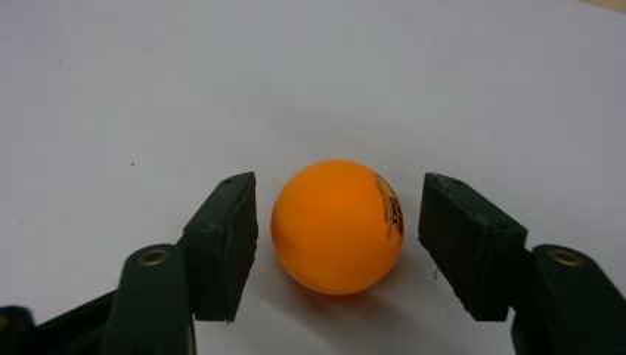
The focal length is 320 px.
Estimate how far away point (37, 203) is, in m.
0.13
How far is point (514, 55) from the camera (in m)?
0.16
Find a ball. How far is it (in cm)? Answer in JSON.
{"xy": [337, 227], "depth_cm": 8.3}
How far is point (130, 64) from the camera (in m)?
0.16
